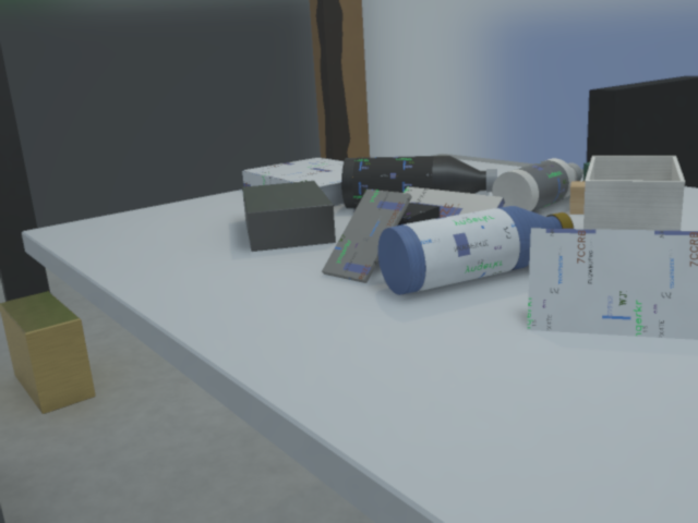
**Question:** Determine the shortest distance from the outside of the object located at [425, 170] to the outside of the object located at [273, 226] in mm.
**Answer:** Around 32 millimetres

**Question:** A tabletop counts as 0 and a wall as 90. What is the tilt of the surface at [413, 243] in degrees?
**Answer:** Around 47 deg

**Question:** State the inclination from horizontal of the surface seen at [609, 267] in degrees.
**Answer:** Around 60 deg

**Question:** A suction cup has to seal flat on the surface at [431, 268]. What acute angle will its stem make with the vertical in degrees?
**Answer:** Around 85 deg

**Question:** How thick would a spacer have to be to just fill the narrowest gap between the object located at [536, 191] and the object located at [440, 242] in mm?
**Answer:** Around 135 millimetres

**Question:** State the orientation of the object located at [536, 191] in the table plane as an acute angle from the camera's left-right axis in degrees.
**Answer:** Around 45 deg

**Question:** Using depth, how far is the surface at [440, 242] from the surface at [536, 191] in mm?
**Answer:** Around 281 millimetres

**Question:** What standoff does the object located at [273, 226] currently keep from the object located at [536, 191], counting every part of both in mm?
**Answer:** Around 205 millimetres

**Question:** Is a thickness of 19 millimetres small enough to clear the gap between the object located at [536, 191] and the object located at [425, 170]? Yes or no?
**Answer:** No

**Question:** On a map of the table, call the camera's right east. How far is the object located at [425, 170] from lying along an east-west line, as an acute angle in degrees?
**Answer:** Around 12 deg

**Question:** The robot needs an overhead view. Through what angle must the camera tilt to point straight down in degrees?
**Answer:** Around 73 deg

